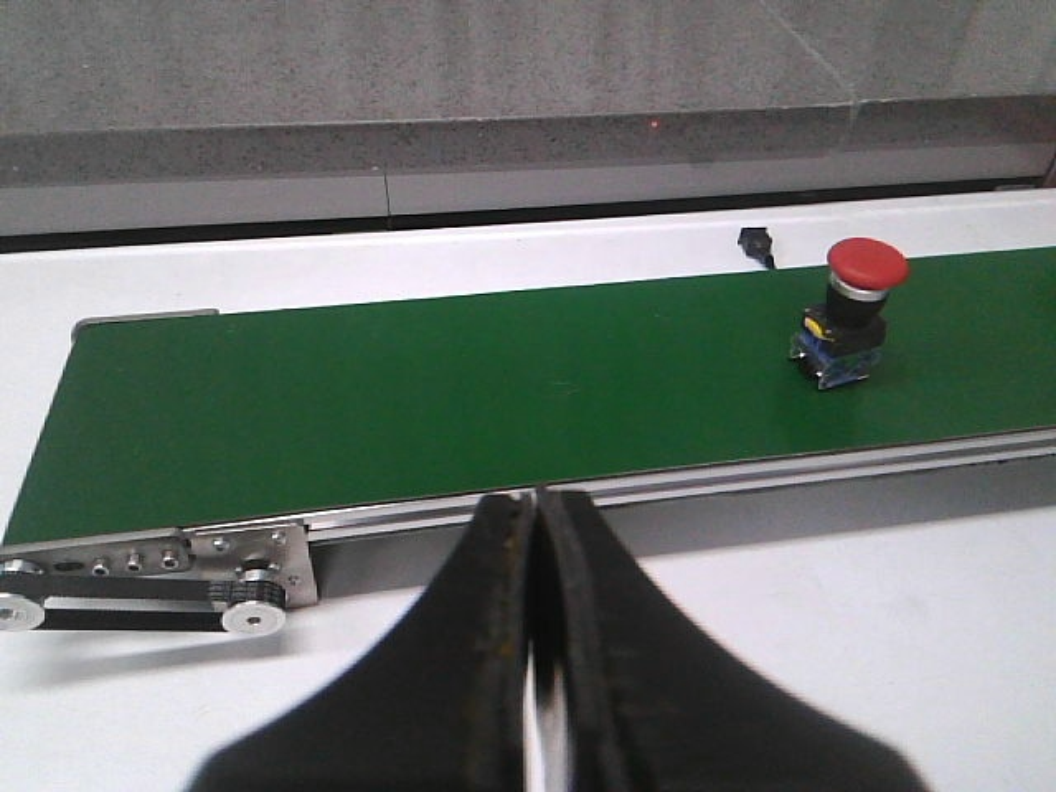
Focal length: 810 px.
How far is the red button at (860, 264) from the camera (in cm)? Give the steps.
Actual size ≈ 3.6 cm
Opposite edges: (829, 264), (906, 264)
Size in the image = 906 - 829 = 77 px
Distance from the camera = focal length × actual size / size in the image = 810 × 3.6 / 77 = 37.9 cm
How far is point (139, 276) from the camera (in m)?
0.60
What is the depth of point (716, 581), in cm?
42.5
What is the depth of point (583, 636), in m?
0.08
